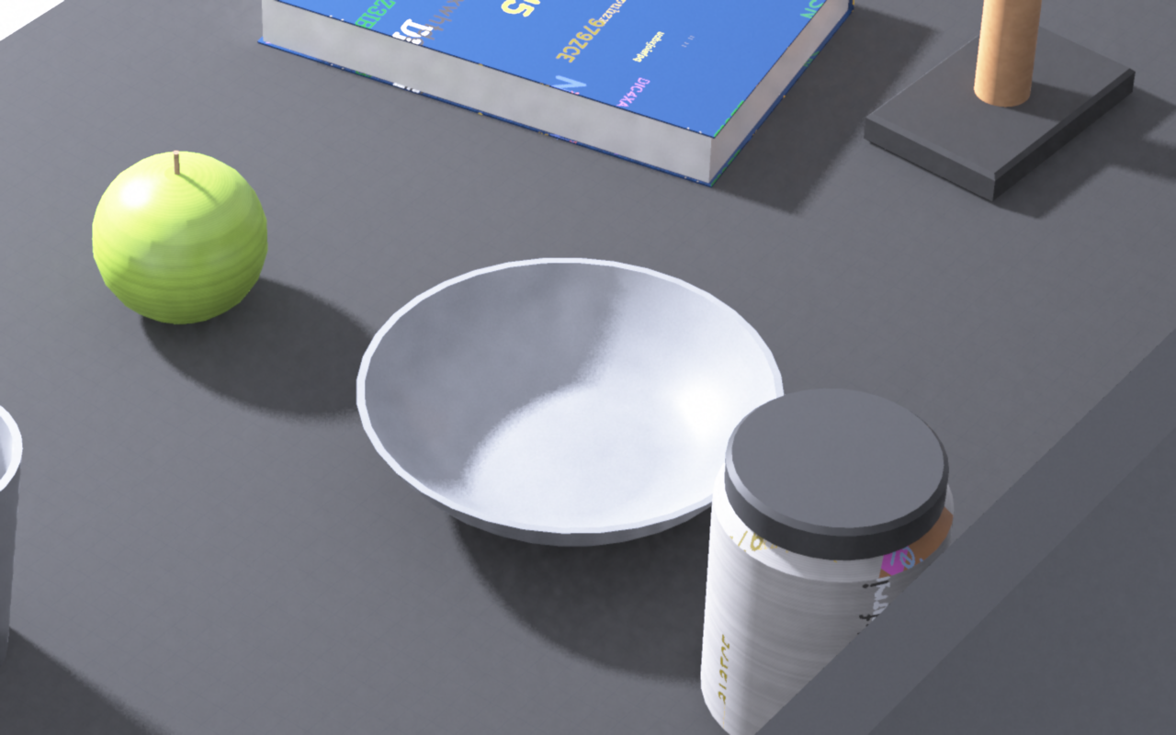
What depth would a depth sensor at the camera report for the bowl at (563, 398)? 1.48 meters
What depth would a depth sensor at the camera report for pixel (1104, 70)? 1.65 meters
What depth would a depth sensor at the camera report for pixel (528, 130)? 1.62 meters
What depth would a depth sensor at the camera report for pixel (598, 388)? 1.49 meters
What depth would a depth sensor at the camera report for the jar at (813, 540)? 1.27 meters
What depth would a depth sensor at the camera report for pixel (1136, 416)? 0.95 meters
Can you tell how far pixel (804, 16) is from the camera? 1.65 meters
